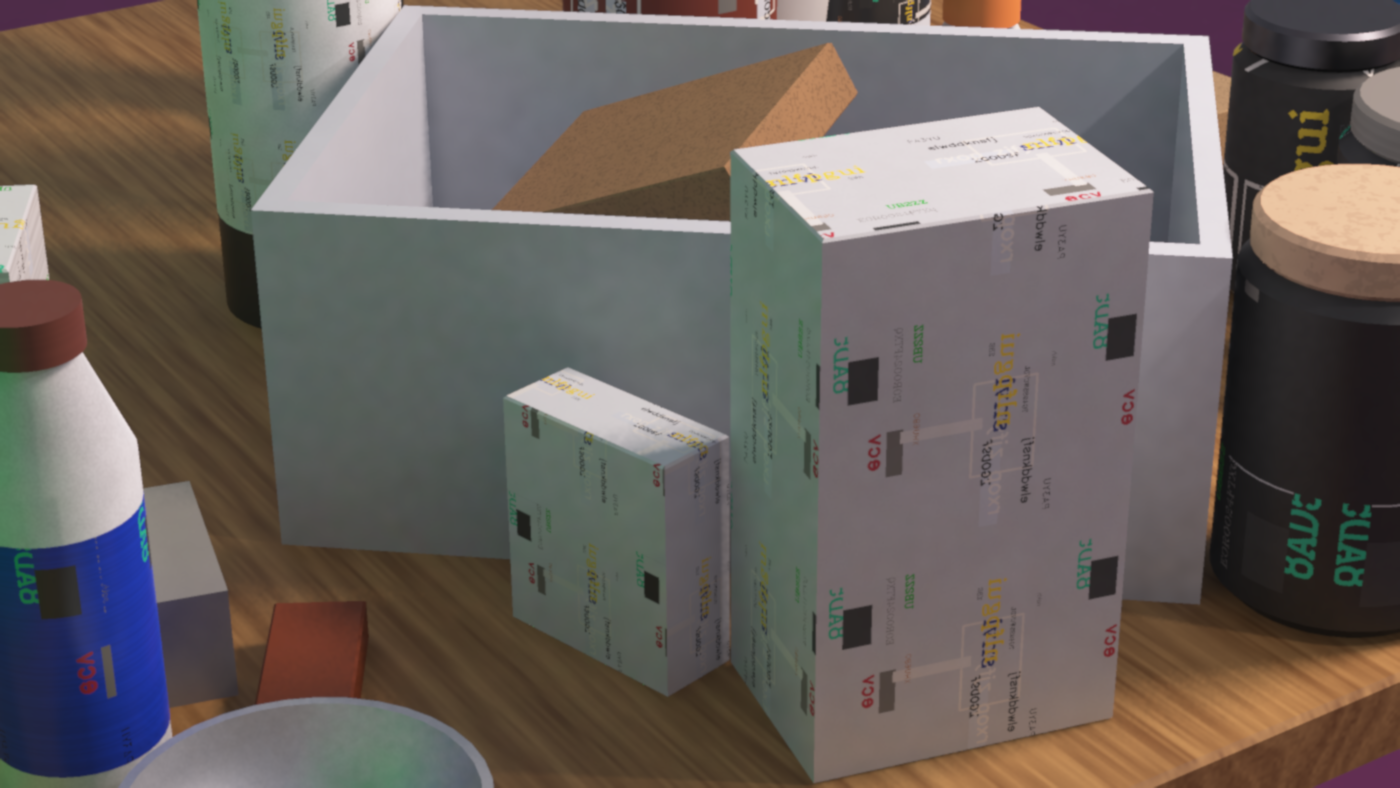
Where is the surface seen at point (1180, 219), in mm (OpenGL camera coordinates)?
(166, 60, -896)

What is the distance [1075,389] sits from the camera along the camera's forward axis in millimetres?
709

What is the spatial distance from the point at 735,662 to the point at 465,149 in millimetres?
290

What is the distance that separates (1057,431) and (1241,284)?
0.105m

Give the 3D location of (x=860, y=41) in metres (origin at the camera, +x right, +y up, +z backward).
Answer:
(0.059, 0.130, -0.955)

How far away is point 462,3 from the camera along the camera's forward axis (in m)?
1.362

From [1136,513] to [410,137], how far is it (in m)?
0.319

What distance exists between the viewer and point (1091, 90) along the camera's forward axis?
95.1cm

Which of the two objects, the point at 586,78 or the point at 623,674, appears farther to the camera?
the point at 586,78

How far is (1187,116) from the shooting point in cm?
88.9

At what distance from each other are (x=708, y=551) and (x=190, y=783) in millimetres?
166

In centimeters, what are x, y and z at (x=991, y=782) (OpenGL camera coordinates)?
(8.3, -11.0, -73.8)

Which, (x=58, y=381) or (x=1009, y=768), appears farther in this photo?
(x=1009, y=768)

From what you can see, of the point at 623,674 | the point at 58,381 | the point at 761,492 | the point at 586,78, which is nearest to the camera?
the point at 58,381

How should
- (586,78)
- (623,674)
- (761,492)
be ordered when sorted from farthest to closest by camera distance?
1. (586,78)
2. (623,674)
3. (761,492)

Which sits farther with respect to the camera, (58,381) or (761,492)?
(761,492)

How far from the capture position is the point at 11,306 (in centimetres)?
67.8

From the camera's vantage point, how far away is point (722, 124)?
861 millimetres

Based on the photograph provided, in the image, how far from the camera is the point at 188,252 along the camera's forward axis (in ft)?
3.528

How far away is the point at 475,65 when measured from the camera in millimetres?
980

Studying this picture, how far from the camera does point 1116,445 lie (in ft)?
2.370

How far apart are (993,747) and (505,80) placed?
355 millimetres

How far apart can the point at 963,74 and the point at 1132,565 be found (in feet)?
0.729
